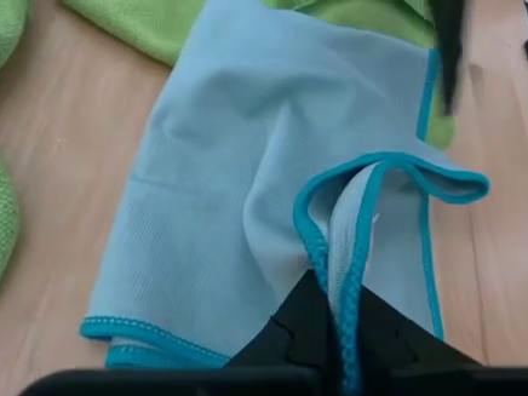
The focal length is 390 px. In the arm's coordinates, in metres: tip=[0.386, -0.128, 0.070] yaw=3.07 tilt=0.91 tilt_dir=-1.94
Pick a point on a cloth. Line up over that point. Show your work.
Cloth: at (283, 156)
Where the gripper would land: (257, 341)
Offset right in the picture ≈ 0.003 m
Offset up in the picture ≈ 0.084 m
Picture right, in the arm's axes = (cos(yaw), sin(yaw)) = (cos(3.07), sin(3.07)) = (-0.997, 0.072)
Picture up, in the arm's axes = (-sin(yaw), cos(yaw)) = (-0.072, -0.997)
Move = offset right * picture right + offset up * picture up = 0.003 * (-0.997, 0.072) + 0.084 * (-0.072, -0.997) = (-0.009, -0.084) m
Target = tip + move = (0.386, -0.128) + (-0.009, -0.084) = (0.377, -0.212) m
Length of the move = sqrt((-0.009)^2 + (-0.084)^2) = 0.084 m
Lined up before the move (within 0.02 m)? 0.084 >= 0.02, so no
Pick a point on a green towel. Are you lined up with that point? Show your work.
Green towel: at (149, 23)
Where the gripper would land: (257, 341)
Offset right in the picture ≈ -0.073 m
Offset up in the picture ≈ 0.161 m
Picture right, in the arm's axes = (cos(yaw), sin(yaw)) = (cos(3.07), sin(3.07)) = (-0.997, 0.072)
Picture up, in the arm's axes = (-sin(yaw), cos(yaw)) = (-0.072, -0.997)
Move = offset right * picture right + offset up * picture up = -0.073 * (-0.997, 0.072) + 0.161 * (-0.072, -0.997) = (0.061, -0.166) m
Target = tip + move = (0.386, -0.128) + (0.061, -0.166) = (0.447, -0.294) m
Length of the move = sqrt(0.061^2 + (-0.166)^2) = 0.177 m
Lined up (within 0.02 m)? 0.177 >= 0.02, so no
